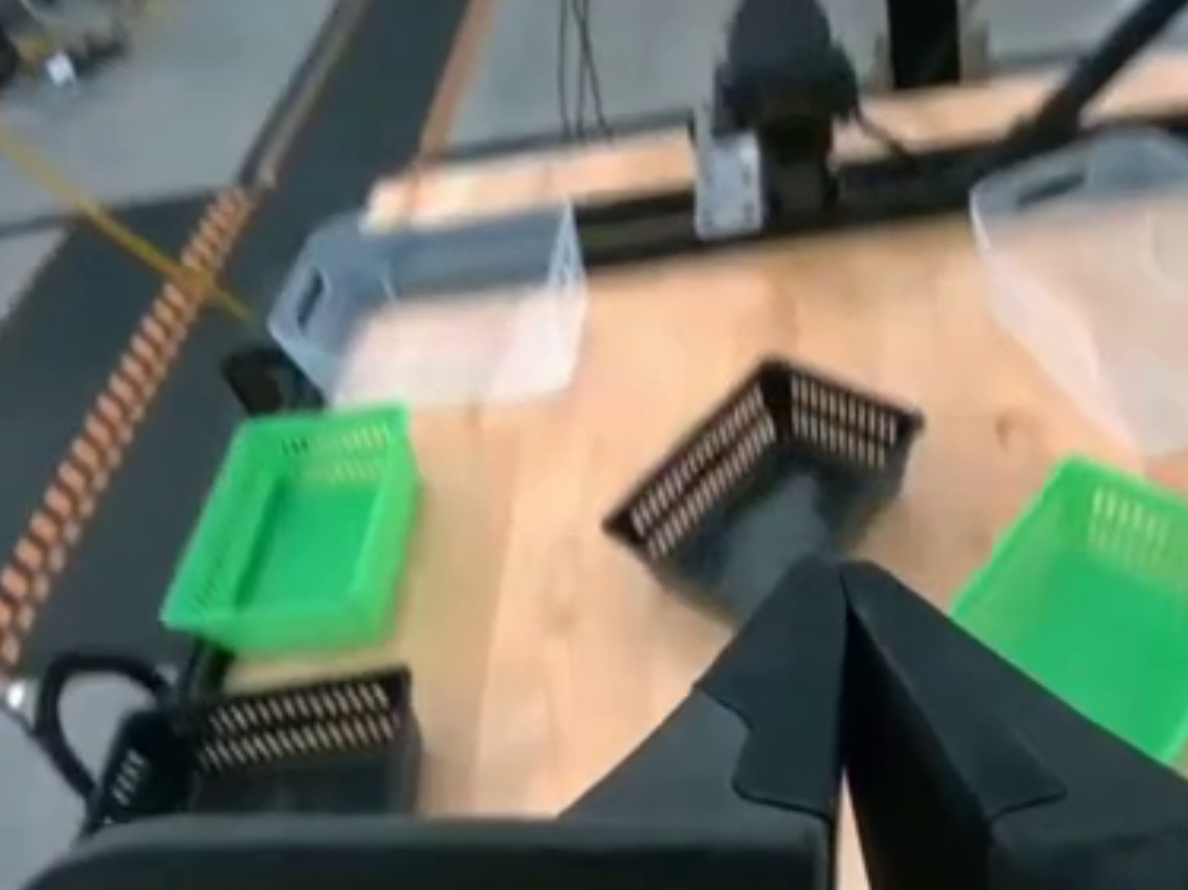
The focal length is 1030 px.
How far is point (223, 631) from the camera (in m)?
0.550
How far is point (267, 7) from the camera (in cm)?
371.8
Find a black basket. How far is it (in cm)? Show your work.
Location: (761, 495)
Endpoints: (672, 587), (864, 394)
Apparent size = sqrt((864 - 672)**2 + (587 - 394)**2) = 272 px
Actual size ~ 15.6 cm
Distance from the camera = focal length * actual size / apparent size = 1030 * 15.6 / 272 = 59.1 cm
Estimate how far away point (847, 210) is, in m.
0.776
